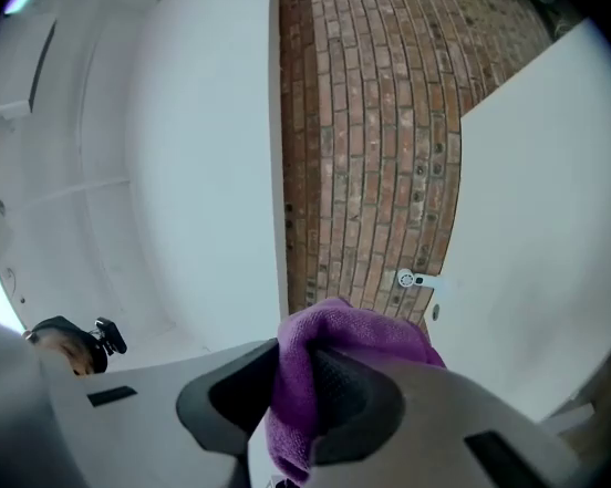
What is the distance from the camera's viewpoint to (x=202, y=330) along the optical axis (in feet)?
4.230

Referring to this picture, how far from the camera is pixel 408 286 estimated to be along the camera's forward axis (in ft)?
1.991

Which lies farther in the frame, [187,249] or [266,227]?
[187,249]

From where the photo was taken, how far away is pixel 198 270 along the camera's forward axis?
3.180 ft

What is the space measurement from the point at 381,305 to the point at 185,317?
5.803ft

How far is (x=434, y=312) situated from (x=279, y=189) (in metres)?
0.812

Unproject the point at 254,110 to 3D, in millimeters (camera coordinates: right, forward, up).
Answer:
(-184, 529, 515)

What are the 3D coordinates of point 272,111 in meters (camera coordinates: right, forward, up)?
(-0.113, 0.539, 0.507)

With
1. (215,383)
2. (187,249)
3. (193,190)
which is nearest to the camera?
(215,383)

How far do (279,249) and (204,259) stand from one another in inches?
21.21

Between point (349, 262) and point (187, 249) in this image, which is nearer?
point (349, 262)

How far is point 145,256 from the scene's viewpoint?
53.32 inches

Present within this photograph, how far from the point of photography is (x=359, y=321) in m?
0.095

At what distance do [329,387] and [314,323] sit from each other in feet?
0.123

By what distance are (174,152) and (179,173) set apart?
14.2 cm

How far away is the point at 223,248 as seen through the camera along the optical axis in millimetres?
804

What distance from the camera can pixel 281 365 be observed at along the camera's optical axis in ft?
0.282

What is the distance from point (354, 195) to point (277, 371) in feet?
2.163

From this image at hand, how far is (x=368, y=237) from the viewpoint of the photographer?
67.4 cm

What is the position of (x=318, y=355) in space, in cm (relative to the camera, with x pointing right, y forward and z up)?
(0.8, 8.3, -6.3)

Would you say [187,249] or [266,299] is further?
[187,249]

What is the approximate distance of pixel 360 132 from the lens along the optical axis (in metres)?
0.564

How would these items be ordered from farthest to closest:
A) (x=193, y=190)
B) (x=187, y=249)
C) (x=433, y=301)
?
1. (x=187, y=249)
2. (x=193, y=190)
3. (x=433, y=301)
